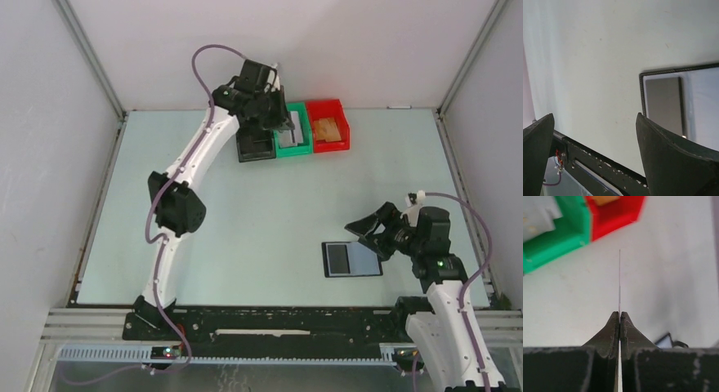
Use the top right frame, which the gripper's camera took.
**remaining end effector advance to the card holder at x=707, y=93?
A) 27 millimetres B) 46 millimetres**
B

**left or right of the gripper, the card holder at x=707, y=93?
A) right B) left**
A

